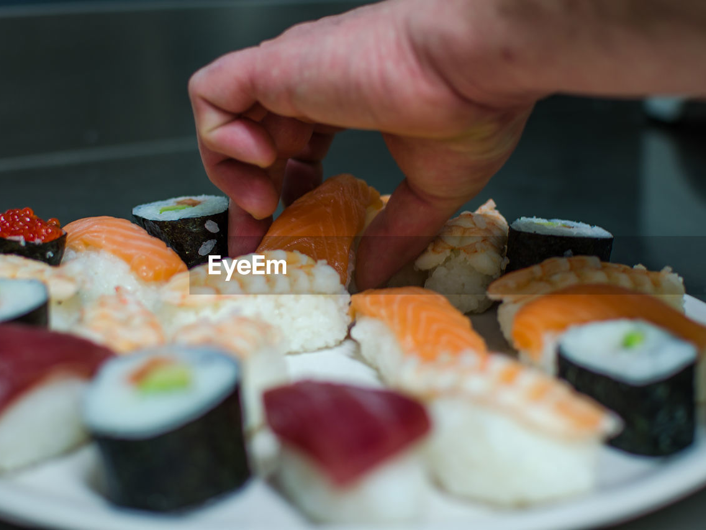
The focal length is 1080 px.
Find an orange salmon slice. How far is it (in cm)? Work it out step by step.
Location: (419, 320)
Opposite edges: (354, 295), (486, 348)
Size in the image = sqrt((486 - 354)^2 + (348 - 295)^2) = 142 px
Real size: about 3.9 cm
Distance = focal length * real size / size in the image = 1080 * 3.9 / 142 = 29.7 cm
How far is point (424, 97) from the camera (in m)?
0.28
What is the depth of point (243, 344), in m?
0.27
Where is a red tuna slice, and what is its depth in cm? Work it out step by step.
Location: (343, 425)
Opposite edges: (267, 415), (423, 434)
Size in the image = sqrt((423 - 267)^2 + (434 - 415)^2) = 157 px
Real size: about 3.2 cm
Distance = focal length * real size / size in the image = 1080 * 3.2 / 157 = 22.0 cm
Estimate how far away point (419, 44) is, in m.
0.27
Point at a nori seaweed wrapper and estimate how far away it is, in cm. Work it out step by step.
Location: (178, 461)
Opposite edges: (105, 485), (243, 441)
Size in the image = sqrt((243 - 105)^2 + (485 - 441)^2) = 145 px
Real size: about 3.1 cm
Distance = focal length * real size / size in the image = 1080 * 3.1 / 145 = 23.1 cm
